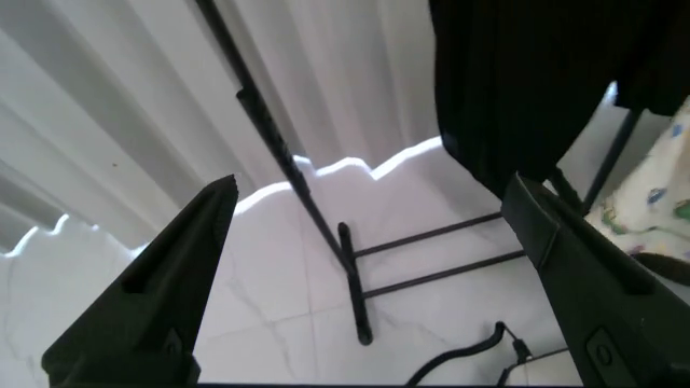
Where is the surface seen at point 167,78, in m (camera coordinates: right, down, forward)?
(-0.483, -0.329, 0.952)

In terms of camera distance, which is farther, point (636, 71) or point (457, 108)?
point (457, 108)

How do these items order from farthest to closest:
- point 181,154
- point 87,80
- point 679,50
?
point 181,154 > point 87,80 > point 679,50

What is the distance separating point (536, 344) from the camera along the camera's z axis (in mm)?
897

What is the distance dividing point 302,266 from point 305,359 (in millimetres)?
290

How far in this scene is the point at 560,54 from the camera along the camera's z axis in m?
0.49

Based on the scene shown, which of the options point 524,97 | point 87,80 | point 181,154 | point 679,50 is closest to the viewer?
point 679,50

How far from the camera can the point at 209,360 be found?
1.03 meters

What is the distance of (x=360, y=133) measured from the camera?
122.7 cm

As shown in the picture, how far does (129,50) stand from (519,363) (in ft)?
3.75

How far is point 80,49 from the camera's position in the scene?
2.803ft

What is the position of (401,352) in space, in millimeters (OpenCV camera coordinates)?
(159, 423, 948)

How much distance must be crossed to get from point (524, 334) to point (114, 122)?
1.30 m

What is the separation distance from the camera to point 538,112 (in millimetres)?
587

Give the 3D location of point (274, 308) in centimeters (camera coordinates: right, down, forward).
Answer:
(-21.6, 35.0, 109.7)

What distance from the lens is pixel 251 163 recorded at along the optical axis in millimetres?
1268

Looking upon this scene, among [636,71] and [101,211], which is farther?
[101,211]

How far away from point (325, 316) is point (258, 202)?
529 millimetres

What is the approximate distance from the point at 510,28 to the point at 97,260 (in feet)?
5.06

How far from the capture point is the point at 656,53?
1.396 ft

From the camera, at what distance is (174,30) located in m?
0.85

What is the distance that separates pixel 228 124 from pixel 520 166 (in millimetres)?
852

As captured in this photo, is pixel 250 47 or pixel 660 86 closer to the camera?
pixel 660 86
